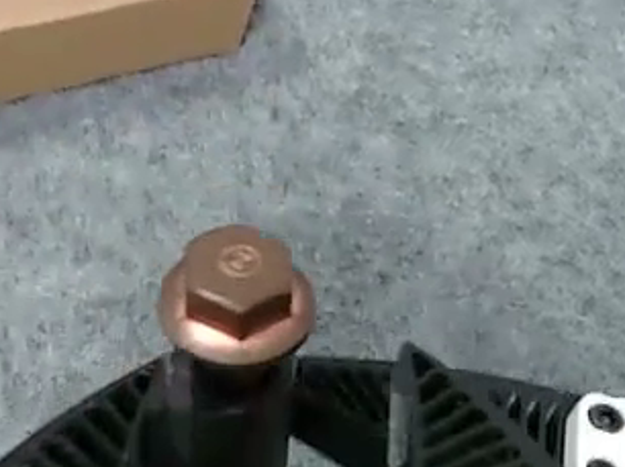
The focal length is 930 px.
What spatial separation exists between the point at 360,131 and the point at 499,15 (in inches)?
3.61

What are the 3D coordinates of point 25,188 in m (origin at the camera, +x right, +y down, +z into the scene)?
(-0.101, -0.016, 0.319)

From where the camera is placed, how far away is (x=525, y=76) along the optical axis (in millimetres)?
386

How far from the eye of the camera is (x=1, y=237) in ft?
1.012

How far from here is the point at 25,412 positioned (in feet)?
0.919

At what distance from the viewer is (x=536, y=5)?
40.6 centimetres

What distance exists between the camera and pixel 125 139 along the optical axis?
33.7 centimetres

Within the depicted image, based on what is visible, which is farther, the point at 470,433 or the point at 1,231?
the point at 1,231

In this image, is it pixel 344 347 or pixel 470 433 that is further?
pixel 344 347

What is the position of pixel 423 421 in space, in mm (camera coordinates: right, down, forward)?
(14, 24, 120)

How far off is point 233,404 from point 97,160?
22.0 centimetres

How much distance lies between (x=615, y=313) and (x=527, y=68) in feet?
0.364

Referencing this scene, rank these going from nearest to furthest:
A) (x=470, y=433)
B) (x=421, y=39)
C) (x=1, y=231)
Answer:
(x=470, y=433), (x=1, y=231), (x=421, y=39)

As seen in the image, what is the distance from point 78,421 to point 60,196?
0.707 ft

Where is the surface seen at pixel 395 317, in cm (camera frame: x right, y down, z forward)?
(2.8, 2.8, 31.8)

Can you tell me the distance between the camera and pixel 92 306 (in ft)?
0.988

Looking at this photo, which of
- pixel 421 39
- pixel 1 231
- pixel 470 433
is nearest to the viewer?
pixel 470 433

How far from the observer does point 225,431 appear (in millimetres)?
128

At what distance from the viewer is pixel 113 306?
0.303 meters

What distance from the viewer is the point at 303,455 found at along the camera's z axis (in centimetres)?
28.7

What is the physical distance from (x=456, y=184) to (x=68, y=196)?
143 millimetres

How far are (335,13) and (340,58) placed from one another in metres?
0.023
